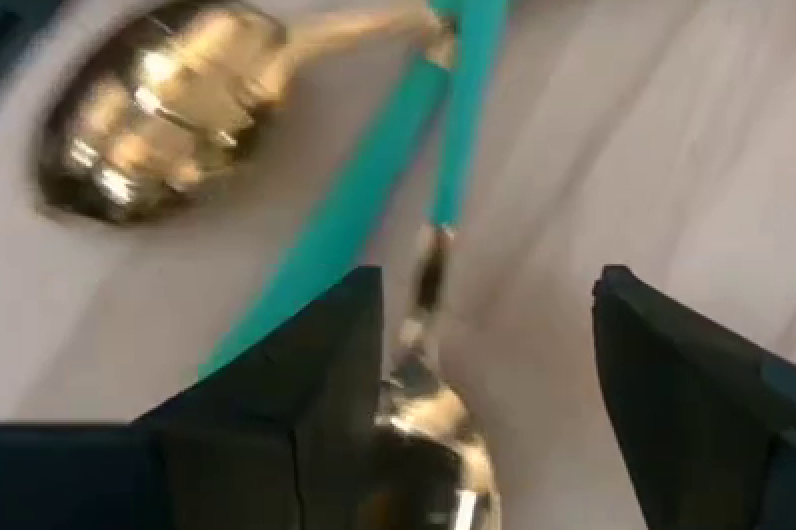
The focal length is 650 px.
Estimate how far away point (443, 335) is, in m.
0.12
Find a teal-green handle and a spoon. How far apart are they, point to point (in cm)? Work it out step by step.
Teal-green handle: at (323, 257), depth ≈ 11.8 cm
Spoon: at (157, 119), depth ≈ 11.4 cm
Offset across the image ≈ 3.8 cm
Depth offset = 11.8 − 11.4 = 0.4 cm
Distance = √(offset across the image² + depth offset²) = √(3.8² + 0.4²) = 3.8 cm
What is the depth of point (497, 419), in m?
0.12
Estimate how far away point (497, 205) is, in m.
0.12
